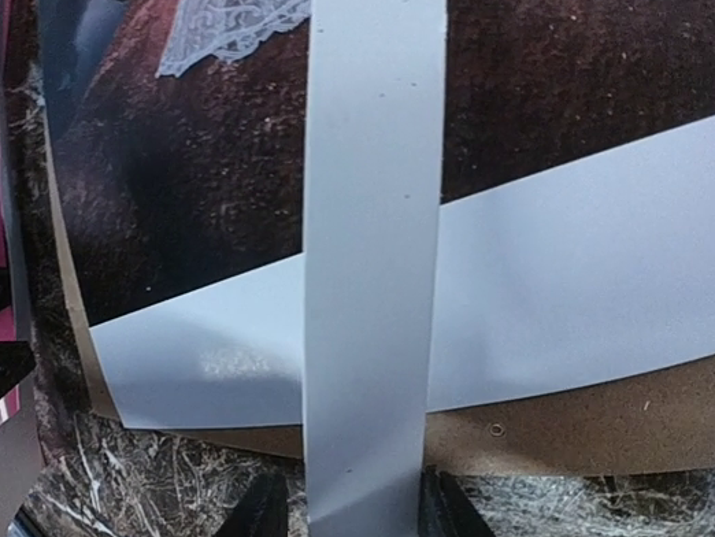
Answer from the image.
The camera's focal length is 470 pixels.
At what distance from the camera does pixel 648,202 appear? 0.085 metres
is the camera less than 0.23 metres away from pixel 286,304 yep
